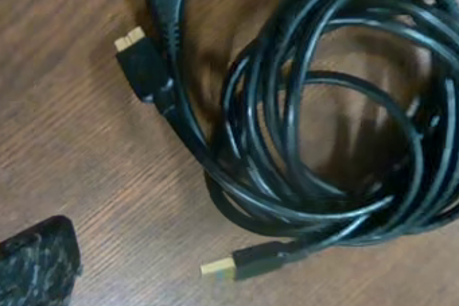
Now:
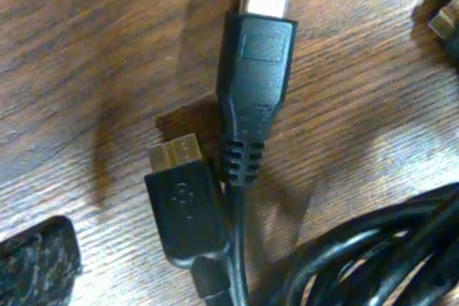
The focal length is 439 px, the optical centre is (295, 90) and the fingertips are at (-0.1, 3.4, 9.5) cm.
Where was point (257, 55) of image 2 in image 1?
out of view
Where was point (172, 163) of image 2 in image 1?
[131, 44]
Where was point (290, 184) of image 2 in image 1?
[211, 47]
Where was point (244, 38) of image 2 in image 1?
out of view
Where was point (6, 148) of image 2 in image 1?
[33, 59]
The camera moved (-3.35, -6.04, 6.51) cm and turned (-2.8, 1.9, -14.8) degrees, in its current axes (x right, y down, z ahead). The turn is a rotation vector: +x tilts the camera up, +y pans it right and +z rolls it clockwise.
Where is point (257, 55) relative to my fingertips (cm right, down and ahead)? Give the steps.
Same point in image 1: out of view, so can't triangulate
Estimated depth ≈ 9.4 cm
Right of the camera = (x − centre x) × depth ÷ focal length = (257 − 295) × 9.4 ÷ 439 = -0.8 cm
Down from the camera = (y − centre y) × depth ÷ focal length = (55 − 90) × 9.4 ÷ 439 = -0.7 cm
Offset = (right, down, depth) − fingertips = (-0.8, -0.7, 9.4) − (-0.1, 3.4, 9.5) = (-0.7, -4.1, -0.1) cm
Would the fingertips close on that exact spot? no
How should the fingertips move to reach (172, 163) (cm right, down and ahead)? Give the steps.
Same point in image 1: (131, 44)
Lens distortion: small
Without the rotation = (131, 44) rotated by (2.8, -1.9, 14.8) degrees = (133, -22)
Parallax in y = -22 − 163 = -185 px
Pixels from centre = -22 − 90 = -112 px
Depth = (focal length × move down − pixels from centre × move ahead) ÷ parallax = (439 × (-6.04) − (-112) × 6.51) ÷ (-185) = (-2651.56 − (-729.12)) ÷ (-185) = -1922.44 ÷ (-185) = 10.4 cm
Right of the camera = (x − centre x) × depth ÷ focal length = (172 − 295) × 10.4 ÷ 439 = -2.9 cm
Down from the camera = (y − centre y) × depth ÷ focal length = (163 − 90) × 10.4 ÷ 439 = 1.7 cm
Offset = (right, down, depth) − fingertips = (-2.9, 1.7, 10.4) − (-0.1, 3.4, 9.5) = (-2.8, -1.7, 0.9) cm
Would the fingertips close on that exact spot? maybe
